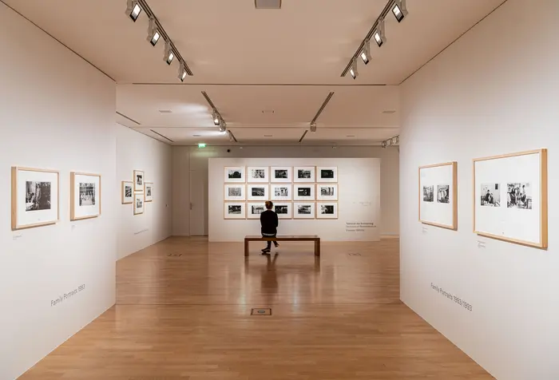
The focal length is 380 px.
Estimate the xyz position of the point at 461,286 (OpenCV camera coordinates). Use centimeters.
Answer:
(219, 117, 458)

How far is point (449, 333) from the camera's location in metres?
4.87

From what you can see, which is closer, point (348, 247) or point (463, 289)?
point (463, 289)

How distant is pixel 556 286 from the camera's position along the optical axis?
3121 mm

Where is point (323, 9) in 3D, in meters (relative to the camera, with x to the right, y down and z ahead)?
(0.47, -1.92, 4.06)

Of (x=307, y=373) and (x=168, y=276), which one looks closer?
(x=307, y=373)

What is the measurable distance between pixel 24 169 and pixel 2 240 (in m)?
0.80

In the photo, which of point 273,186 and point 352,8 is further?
point 273,186

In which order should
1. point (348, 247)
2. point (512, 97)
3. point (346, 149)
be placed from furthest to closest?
1. point (346, 149)
2. point (348, 247)
3. point (512, 97)

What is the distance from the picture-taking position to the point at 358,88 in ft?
23.4

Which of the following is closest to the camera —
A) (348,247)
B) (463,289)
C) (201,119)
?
(463,289)

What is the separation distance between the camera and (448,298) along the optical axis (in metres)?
4.93

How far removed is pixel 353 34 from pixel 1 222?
4.41 meters

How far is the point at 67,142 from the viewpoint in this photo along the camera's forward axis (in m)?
5.05

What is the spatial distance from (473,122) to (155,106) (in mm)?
6757

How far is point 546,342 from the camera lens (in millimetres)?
3221

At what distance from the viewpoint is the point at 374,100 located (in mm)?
8172

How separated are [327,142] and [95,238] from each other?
1138 centimetres

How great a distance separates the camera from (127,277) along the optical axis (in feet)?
28.1

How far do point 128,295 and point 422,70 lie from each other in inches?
251

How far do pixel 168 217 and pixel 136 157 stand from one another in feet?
14.4

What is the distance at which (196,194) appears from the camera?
16812 millimetres

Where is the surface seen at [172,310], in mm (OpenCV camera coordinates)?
(-1733, 1953, 6191)
